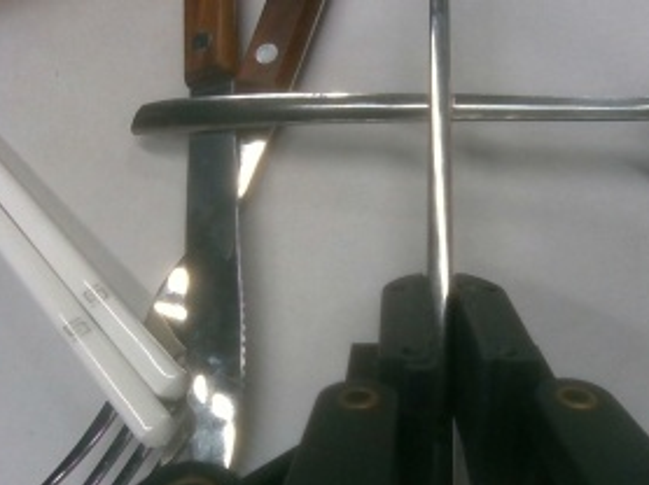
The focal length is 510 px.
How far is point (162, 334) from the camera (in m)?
0.118
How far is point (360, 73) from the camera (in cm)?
13.3
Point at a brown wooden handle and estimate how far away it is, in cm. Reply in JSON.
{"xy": [213, 50], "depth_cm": 12.7}
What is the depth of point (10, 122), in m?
0.145
